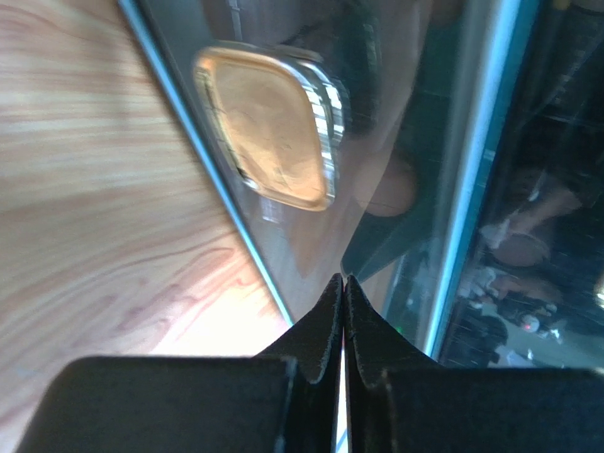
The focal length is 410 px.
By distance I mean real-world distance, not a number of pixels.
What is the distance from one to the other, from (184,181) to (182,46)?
0.040m

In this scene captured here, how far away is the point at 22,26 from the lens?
0.268 feet

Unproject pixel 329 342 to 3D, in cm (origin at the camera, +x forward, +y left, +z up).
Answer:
(8.5, -0.6, -2.4)

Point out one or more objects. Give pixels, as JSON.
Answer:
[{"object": "gold handle", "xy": [269, 123]}]

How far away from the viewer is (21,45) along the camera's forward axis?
0.082m

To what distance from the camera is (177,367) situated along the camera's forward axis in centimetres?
3.5

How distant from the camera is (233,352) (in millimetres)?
194

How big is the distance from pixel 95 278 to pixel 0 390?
0.101 feet

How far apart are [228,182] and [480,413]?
5.01 inches

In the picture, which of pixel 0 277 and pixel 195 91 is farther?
pixel 195 91

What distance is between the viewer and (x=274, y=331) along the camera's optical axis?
0.228 metres

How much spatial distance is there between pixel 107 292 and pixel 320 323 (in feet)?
0.203

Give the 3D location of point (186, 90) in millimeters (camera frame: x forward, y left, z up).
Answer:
(117, 32, 38)

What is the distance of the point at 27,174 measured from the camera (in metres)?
0.091

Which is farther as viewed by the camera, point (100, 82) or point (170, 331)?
point (170, 331)

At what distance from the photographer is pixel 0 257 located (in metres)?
0.091

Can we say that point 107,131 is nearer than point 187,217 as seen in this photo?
Yes

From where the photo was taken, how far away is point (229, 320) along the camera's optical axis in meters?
0.182
